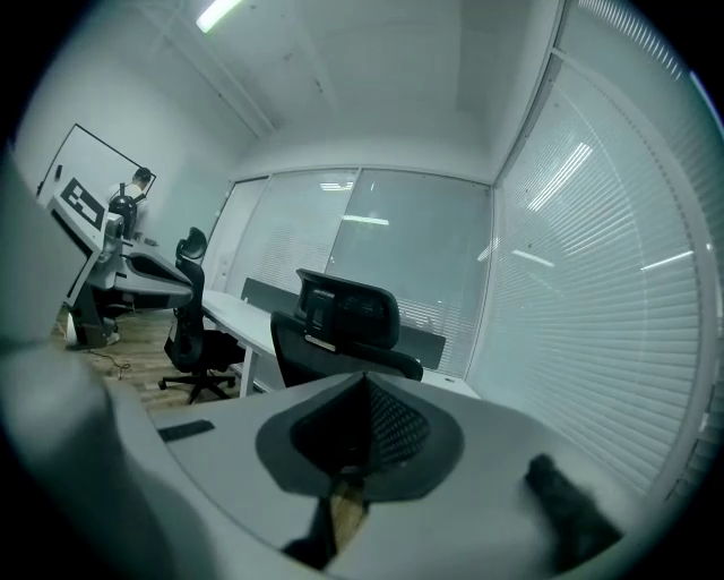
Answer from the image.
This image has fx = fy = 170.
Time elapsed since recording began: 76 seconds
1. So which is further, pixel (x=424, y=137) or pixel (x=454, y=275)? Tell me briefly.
Pixel (x=424, y=137).
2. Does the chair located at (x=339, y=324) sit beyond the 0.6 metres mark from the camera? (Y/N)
N.
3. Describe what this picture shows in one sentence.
A fisheye view of an office with white desks, black mesh chairs, glass walls with blinds, and a person standing near a whiteboard on the left beside a white machine.
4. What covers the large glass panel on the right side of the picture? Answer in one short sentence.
It is covered by horizontal slatted blinds.
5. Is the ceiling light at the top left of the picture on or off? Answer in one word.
On
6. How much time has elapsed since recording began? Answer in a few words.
76 seconds
